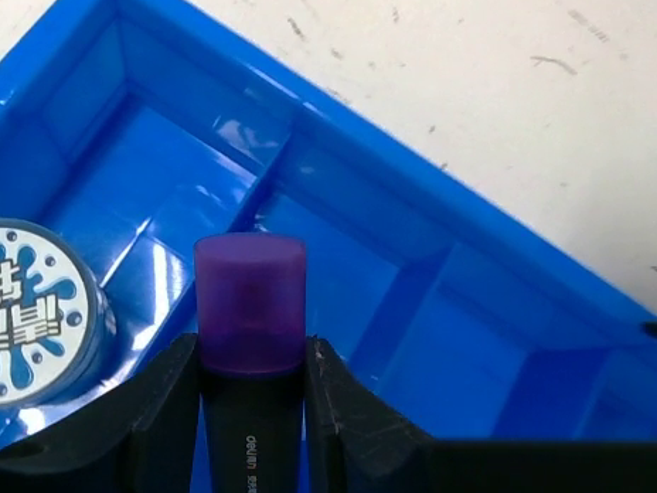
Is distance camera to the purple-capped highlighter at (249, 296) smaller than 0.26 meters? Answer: yes
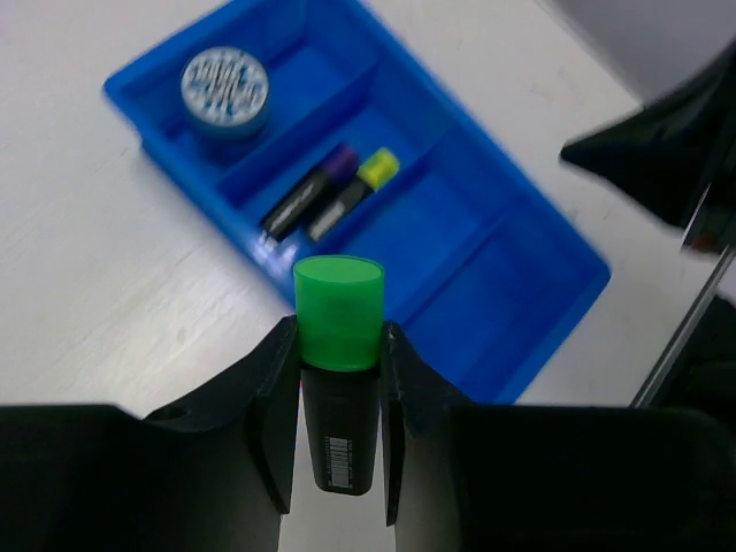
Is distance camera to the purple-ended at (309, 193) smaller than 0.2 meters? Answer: no
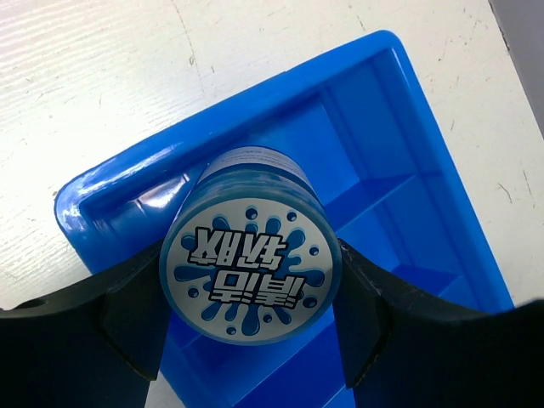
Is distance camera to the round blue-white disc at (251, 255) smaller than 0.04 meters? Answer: no
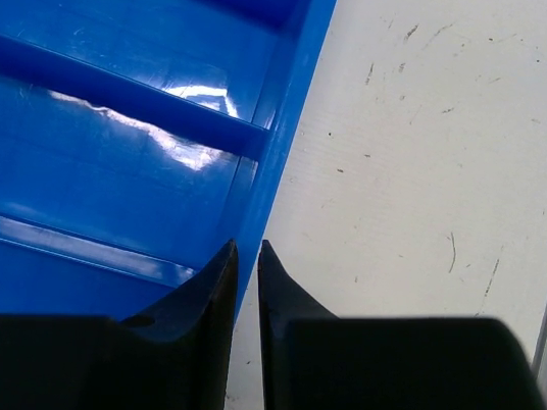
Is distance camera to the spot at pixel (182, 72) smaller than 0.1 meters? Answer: no
